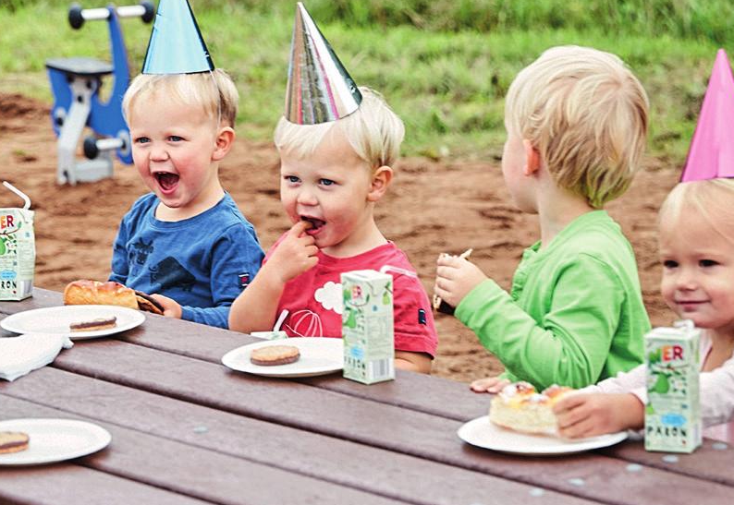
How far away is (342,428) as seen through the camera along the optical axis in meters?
2.37

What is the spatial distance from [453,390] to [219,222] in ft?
4.40

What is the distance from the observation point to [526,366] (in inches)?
108

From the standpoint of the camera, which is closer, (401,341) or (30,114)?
(401,341)

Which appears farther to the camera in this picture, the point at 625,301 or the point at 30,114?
the point at 30,114

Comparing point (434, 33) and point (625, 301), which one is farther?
point (434, 33)

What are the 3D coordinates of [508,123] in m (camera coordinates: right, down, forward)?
(0.28, -0.26, 3.03)

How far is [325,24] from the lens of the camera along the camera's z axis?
421 inches

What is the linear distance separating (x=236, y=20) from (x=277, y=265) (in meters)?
7.86

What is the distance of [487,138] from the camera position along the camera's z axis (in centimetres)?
840

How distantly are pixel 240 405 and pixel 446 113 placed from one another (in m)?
6.42

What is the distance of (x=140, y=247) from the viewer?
3906 millimetres

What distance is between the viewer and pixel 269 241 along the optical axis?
6.75 m

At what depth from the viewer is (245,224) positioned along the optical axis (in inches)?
150

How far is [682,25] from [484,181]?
9.23ft

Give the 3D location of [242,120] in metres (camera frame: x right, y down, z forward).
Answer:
(-0.74, -0.79, 9.07)

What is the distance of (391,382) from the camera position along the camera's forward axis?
8.63ft

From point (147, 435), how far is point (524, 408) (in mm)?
584

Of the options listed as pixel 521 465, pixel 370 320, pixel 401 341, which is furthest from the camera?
pixel 401 341

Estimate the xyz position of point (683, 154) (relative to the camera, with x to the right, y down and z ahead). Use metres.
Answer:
(1.65, -0.51, 7.89)

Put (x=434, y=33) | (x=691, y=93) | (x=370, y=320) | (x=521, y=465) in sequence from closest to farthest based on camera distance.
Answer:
(x=521, y=465) → (x=370, y=320) → (x=691, y=93) → (x=434, y=33)

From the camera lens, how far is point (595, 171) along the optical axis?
9.70 ft

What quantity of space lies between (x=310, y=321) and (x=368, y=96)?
525 millimetres
